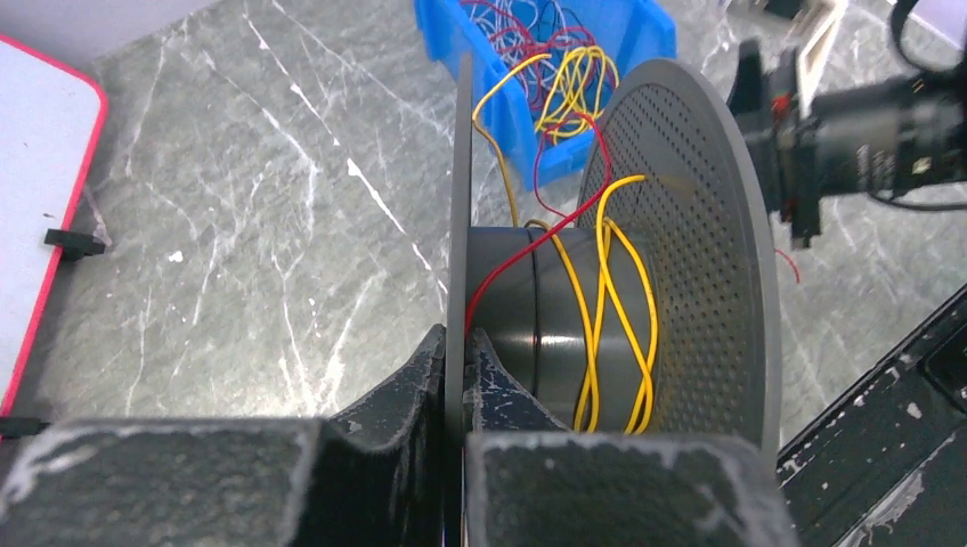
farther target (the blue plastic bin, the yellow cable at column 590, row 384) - the blue plastic bin
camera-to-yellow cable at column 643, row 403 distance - 15.2cm
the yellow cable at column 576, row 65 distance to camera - 45.6cm
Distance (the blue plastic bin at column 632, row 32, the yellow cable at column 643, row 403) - 38.2cm
